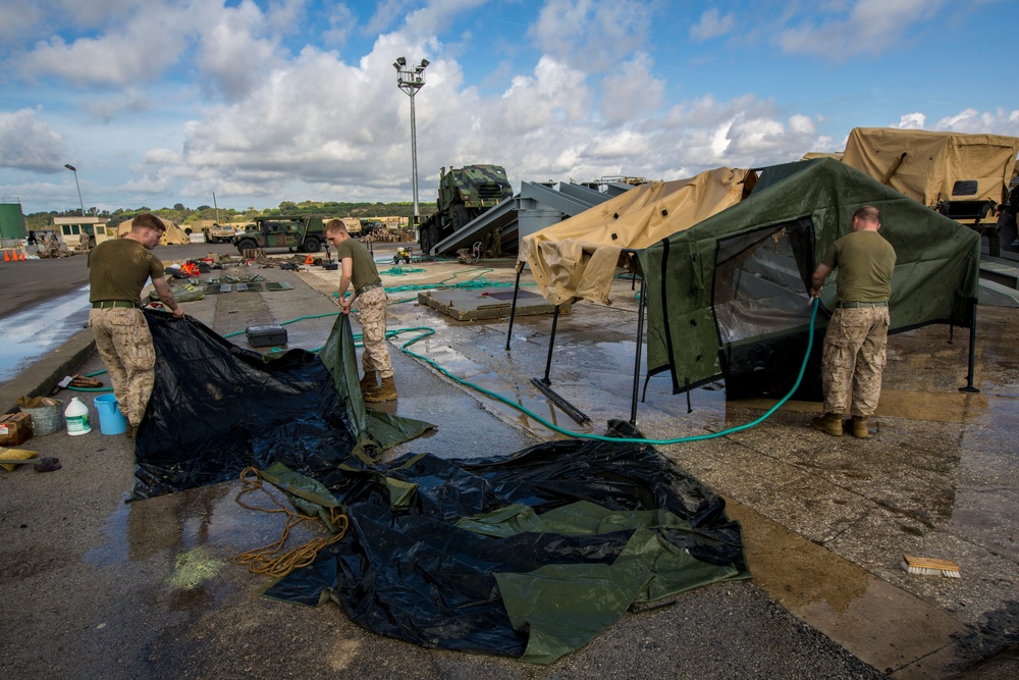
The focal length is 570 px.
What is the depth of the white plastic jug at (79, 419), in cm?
472.7
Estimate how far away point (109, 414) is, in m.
4.79
